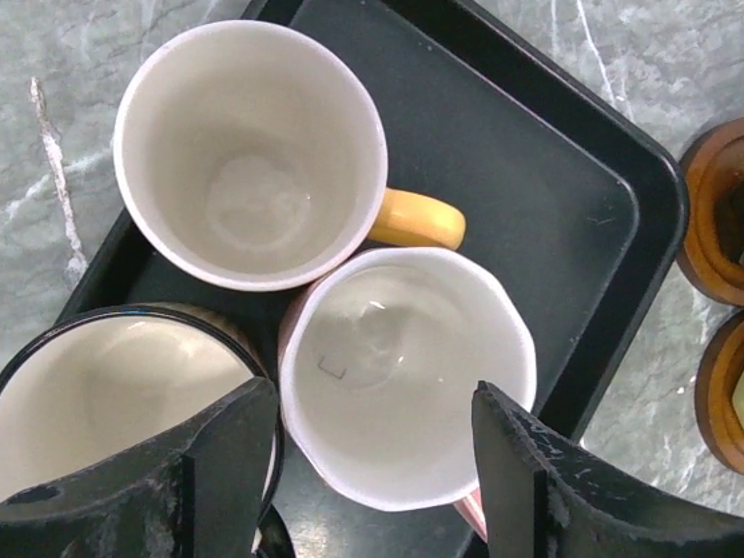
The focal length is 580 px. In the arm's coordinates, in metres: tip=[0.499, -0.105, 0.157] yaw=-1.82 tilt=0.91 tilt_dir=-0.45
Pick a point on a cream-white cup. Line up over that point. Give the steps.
Cream-white cup: pixel (406, 331)
Going straight down, the gripper lands at: (315, 358)
Error right in the picture ≈ 0.043 m
Error up in the picture ≈ 0.013 m
Picture right, in the arm's axes = (cos(yaw), sin(yaw)) = (cos(-1.82), sin(-1.82)) = (-0.247, -0.969)
Picture up, in the arm's axes = (-sin(yaw), cos(yaw)) = (0.969, -0.247)
Move = error right × picture right + error up × picture up = 0.043 × (-0.247, -0.969) + 0.013 × (0.969, -0.247) = (0.002, -0.045) m
Goal = tip + move = (0.499, -0.105) + (0.002, -0.045) = (0.501, -0.150) m
Length of the move = √(0.002² + (-0.045)²) = 0.045 m
Lined up before moving (within 0.02 m)? 0.045 ≥ 0.02, so no
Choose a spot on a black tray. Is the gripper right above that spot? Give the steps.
Black tray: pixel (512, 144)
Going straight down, the gripper lands at: (315, 358)
Error right in the picture ≈ 0.103 m
Error up in the picture ≈ 0.111 m
Picture right, in the arm's axes = (cos(yaw), sin(yaw)) = (cos(-1.82), sin(-1.82)) = (-0.247, -0.969)
Picture up, in the arm's axes = (-sin(yaw), cos(yaw)) = (0.969, -0.247)
Move = error right × picture right + error up × picture up = 0.103 × (-0.247, -0.969) + 0.111 × (0.969, -0.247) = (0.082, -0.127) m
Goal = tip + move = (0.499, -0.105) + (0.082, -0.127) = (0.581, -0.232) m
Length of the move = √(0.082² + (-0.127)²) = 0.151 m
Lined up (within 0.02 m)? 0.151 ≥ 0.02, so no
